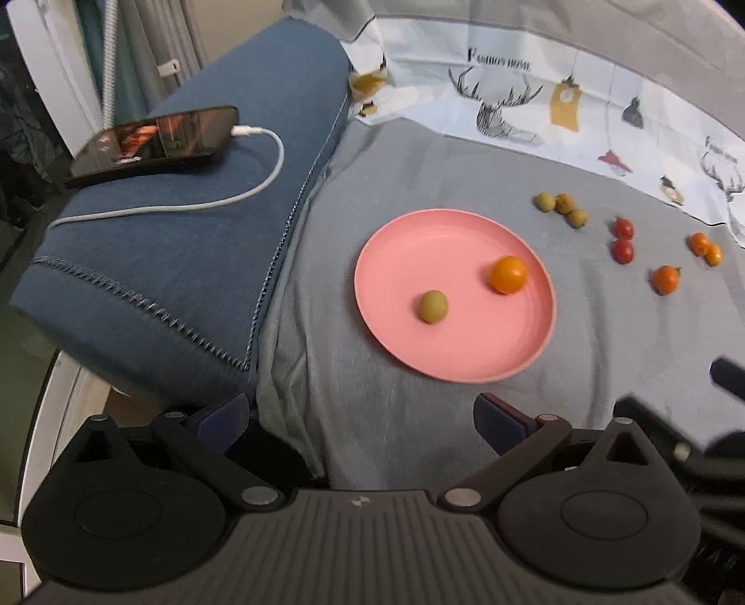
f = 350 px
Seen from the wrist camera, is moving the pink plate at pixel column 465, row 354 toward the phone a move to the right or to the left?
Left.
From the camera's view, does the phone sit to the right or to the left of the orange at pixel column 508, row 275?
Left.
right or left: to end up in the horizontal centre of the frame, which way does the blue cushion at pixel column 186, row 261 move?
Right.
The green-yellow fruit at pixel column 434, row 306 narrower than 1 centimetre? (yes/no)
No.
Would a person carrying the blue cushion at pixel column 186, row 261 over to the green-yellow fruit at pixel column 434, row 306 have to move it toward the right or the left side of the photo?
Right.
